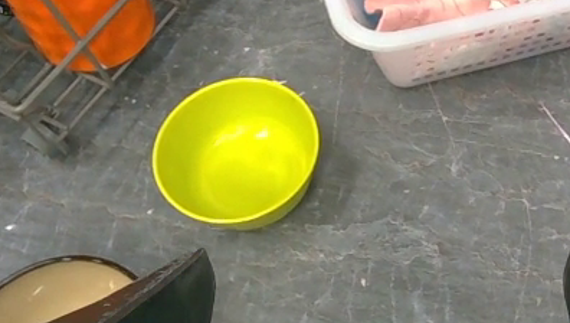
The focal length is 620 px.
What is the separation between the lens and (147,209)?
484mm

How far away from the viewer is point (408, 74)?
0.452 m

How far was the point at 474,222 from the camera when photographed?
425mm

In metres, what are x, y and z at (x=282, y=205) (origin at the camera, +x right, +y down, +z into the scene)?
(0.001, 0.029, 0.409)

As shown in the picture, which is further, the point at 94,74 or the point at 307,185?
the point at 94,74

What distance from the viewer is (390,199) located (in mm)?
447

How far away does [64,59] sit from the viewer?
0.436 metres

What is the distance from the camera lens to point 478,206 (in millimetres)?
430

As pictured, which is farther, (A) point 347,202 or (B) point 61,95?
(B) point 61,95

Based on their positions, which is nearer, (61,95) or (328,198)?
(328,198)

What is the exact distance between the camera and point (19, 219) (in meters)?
0.502

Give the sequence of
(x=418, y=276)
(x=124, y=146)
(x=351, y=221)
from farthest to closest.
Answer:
(x=124, y=146) → (x=351, y=221) → (x=418, y=276)

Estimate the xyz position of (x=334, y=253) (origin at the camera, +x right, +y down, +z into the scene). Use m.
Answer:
(0.036, 0.064, 0.436)

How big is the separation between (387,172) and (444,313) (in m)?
0.114

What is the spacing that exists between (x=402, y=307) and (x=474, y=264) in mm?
58

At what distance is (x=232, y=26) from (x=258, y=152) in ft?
0.445

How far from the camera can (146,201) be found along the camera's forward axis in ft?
1.600

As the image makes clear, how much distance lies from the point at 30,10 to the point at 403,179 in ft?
0.898

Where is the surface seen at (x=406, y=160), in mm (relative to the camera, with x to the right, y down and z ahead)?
(92, -1, 459)

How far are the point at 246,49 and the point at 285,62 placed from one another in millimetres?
37

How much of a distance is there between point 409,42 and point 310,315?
0.190m

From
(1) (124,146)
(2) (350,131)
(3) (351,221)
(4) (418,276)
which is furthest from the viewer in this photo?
(1) (124,146)

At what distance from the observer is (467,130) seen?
46.1 centimetres
